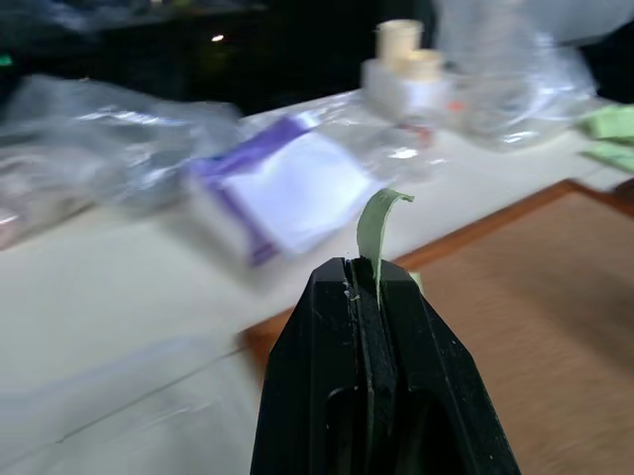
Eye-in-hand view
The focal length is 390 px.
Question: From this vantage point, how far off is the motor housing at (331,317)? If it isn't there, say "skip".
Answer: skip

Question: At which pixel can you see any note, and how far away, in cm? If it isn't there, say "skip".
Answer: (380,220), 9.0 centimeters

